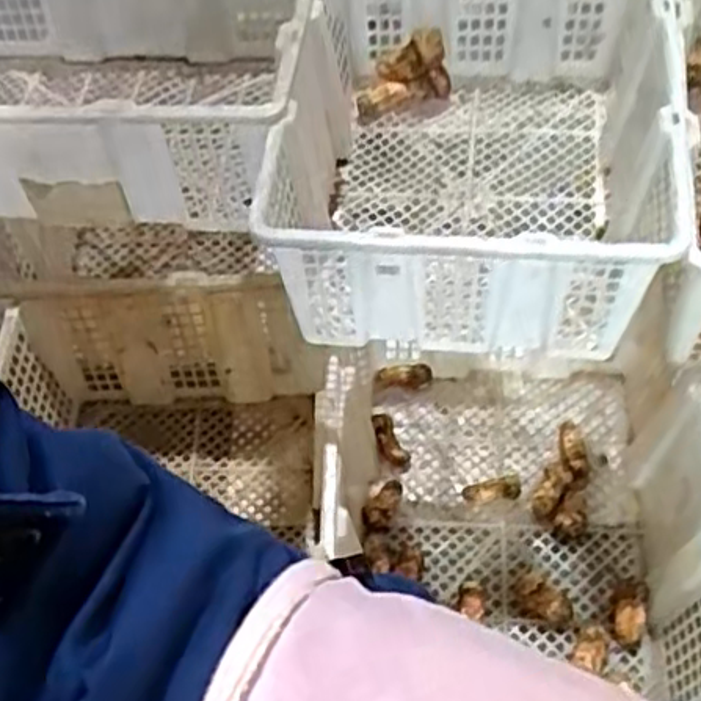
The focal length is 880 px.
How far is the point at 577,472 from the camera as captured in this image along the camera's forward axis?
965 millimetres

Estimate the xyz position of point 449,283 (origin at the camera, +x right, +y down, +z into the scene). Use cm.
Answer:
(8.5, -5.5, 78.7)

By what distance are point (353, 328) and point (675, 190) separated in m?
0.308

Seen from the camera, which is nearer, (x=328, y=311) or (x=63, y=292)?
(x=328, y=311)

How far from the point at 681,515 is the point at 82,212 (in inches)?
26.82

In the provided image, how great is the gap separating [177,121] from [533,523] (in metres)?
0.543

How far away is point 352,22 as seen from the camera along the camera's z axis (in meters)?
1.090

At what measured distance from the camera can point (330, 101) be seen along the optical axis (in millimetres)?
946

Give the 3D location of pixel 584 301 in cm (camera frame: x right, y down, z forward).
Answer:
(19.9, -3.8, 77.8)

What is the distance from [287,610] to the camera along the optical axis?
0.871ft

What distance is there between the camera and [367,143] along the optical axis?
42.43 inches

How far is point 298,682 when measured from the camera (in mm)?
244

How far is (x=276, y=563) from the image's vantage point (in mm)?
281

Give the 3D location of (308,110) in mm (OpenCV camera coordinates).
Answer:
(-42, -223, 886)

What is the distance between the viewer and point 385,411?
1036 mm

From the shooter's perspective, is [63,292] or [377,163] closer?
[63,292]

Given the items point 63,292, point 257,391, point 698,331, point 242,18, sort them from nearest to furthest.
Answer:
point 698,331 → point 63,292 → point 257,391 → point 242,18

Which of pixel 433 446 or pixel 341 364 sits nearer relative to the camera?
pixel 341 364

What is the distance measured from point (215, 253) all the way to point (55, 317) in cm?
29.0

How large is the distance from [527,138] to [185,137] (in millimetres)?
389

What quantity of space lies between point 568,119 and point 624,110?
0.102m

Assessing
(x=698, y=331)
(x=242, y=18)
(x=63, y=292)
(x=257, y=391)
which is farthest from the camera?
(x=242, y=18)

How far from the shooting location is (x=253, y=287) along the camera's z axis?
37.15 inches
